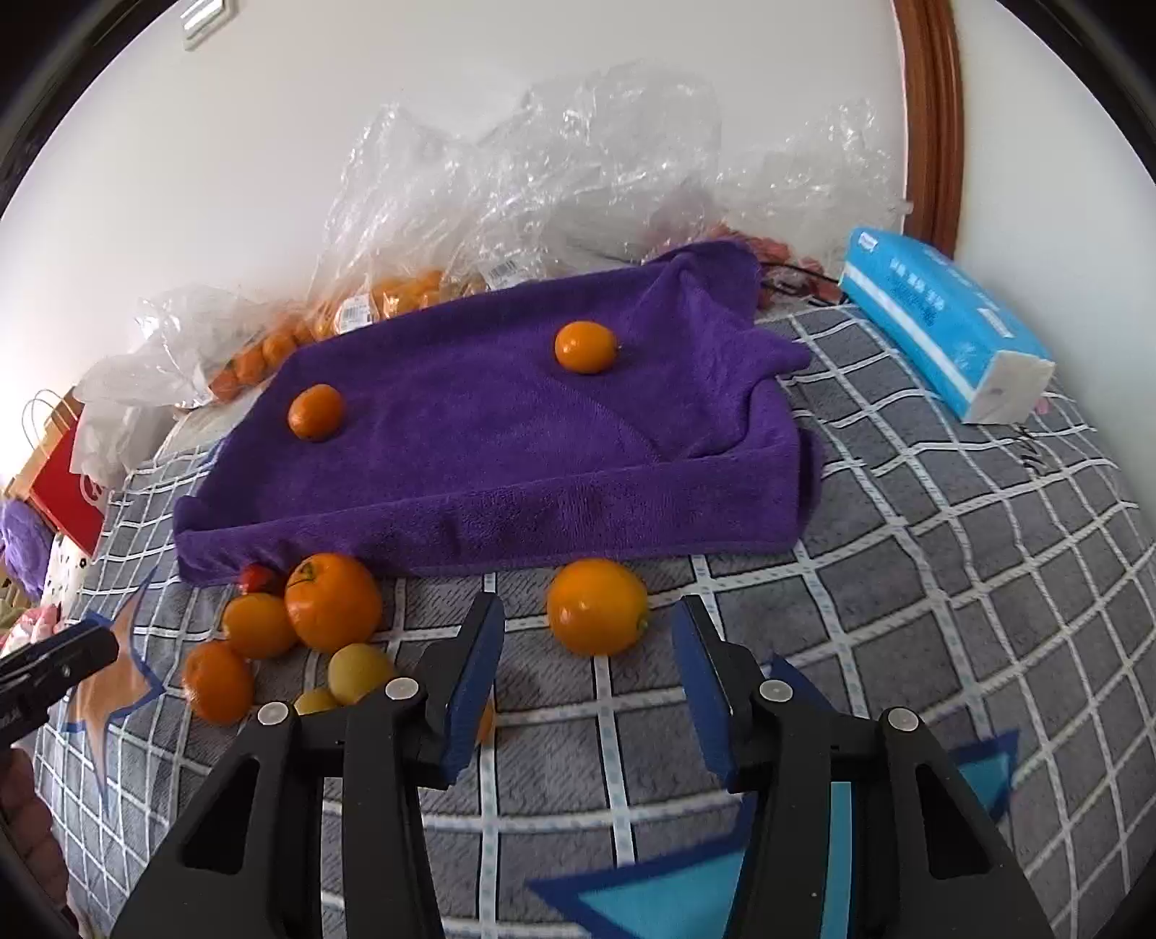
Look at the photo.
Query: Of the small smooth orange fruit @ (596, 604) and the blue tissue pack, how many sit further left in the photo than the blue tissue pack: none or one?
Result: one
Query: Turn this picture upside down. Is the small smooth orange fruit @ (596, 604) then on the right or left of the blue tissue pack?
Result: right
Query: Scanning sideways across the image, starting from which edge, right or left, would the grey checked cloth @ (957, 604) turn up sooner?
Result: right
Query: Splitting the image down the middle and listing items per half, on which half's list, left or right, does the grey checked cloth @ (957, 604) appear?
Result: right
